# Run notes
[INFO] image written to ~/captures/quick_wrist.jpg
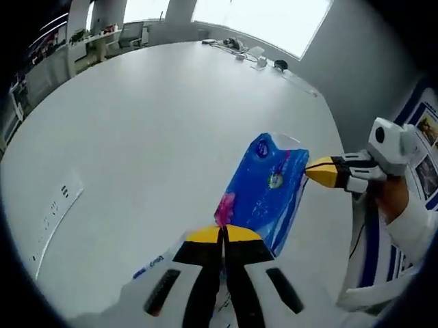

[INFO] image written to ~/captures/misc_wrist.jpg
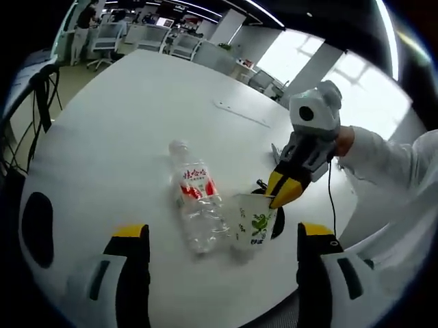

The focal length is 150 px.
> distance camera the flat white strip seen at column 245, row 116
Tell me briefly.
Maybe 21.9 inches.
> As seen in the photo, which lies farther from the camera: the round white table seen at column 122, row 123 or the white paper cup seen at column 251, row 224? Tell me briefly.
The round white table is farther.
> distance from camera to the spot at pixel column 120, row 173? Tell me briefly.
7.0 inches from the camera.
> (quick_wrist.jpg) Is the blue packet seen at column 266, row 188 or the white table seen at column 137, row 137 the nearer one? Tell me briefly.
The blue packet is nearer.
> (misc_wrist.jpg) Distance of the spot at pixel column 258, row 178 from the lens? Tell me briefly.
Somewhere near 13.4 inches.
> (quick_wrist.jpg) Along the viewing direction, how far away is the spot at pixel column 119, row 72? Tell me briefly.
Close to 13.4 inches.
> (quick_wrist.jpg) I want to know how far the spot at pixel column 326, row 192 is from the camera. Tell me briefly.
I'd estimate 11.7 inches.
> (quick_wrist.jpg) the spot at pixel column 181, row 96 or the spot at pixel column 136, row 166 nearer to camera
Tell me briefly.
The spot at pixel column 136, row 166 is nearer the lens.
